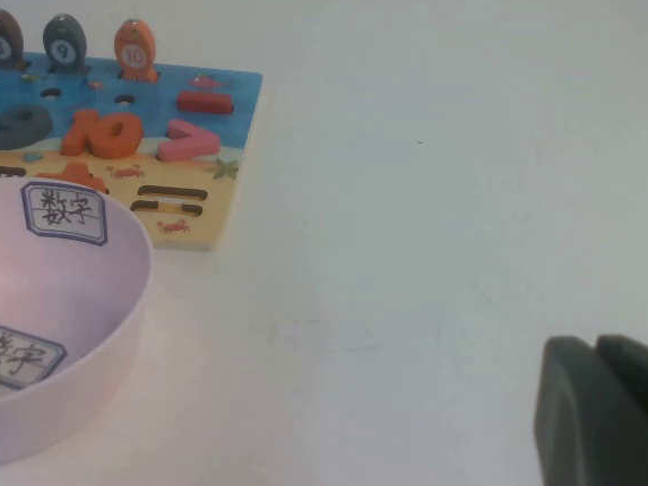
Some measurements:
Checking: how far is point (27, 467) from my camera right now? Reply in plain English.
The depth is 24 cm.

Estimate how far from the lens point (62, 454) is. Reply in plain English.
I'd estimate 24 cm.

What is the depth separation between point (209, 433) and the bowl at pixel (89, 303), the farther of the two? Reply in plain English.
4 cm more distance.

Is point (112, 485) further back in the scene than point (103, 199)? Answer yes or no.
no

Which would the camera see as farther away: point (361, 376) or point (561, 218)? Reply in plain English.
Point (561, 218) is farther.

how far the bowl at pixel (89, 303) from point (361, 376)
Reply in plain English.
Estimated: 12 cm.

